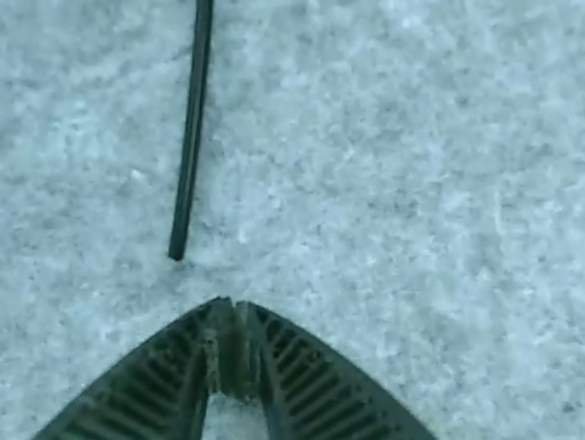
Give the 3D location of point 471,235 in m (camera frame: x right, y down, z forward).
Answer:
(0.036, 0.003, 0.118)

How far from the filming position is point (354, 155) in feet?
0.384

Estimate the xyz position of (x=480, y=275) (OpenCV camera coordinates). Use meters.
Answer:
(0.038, 0.011, 0.119)

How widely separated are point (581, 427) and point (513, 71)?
0.239ft

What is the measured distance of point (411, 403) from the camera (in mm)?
124

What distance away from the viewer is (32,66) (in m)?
0.119

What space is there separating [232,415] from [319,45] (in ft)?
0.257

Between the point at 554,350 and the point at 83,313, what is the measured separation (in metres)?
0.097

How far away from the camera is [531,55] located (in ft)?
0.366

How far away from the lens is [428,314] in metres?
0.121

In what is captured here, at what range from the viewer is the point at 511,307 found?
0.392 ft

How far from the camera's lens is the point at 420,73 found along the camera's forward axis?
0.373 feet

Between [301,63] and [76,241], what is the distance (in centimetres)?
5.9

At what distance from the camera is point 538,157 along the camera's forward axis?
0.114 metres
